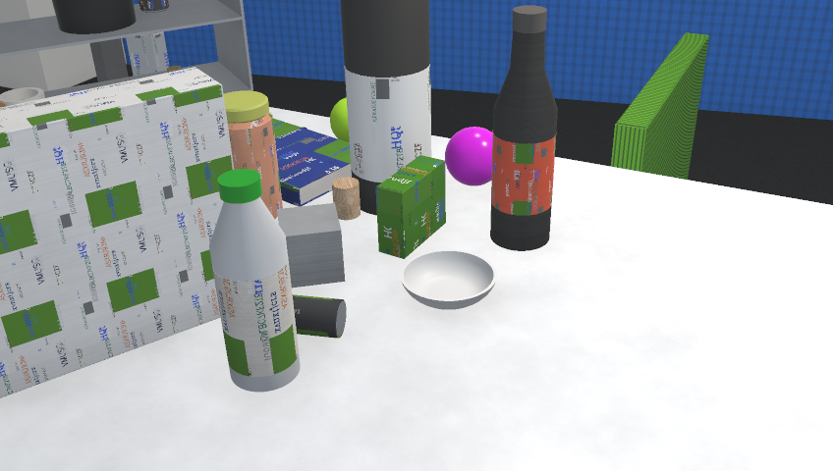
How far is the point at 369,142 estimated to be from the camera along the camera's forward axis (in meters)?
0.867

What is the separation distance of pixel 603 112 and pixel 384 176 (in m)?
2.524

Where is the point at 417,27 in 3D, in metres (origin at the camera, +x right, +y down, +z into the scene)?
(0.001, -0.201, 0.818)

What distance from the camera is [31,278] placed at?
63.4 cm

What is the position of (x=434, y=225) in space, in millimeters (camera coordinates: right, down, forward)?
(19, -11, 866)

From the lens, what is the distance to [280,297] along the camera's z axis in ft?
2.061

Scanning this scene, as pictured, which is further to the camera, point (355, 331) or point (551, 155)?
point (551, 155)

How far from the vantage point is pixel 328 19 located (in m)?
3.509

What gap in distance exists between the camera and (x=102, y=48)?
3467 mm

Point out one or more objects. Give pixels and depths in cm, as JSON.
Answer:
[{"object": "bottle", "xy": [524, 140], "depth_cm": 77.8}]

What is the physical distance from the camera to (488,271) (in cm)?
77.1

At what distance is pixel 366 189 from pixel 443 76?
2665 millimetres

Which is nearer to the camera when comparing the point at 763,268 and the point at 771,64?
the point at 763,268

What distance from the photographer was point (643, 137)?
1706 mm

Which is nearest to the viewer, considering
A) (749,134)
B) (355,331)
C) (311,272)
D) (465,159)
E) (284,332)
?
(284,332)

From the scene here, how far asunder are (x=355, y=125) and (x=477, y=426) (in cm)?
37.4

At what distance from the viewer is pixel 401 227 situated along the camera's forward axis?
0.810 meters

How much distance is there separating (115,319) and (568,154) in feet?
7.831
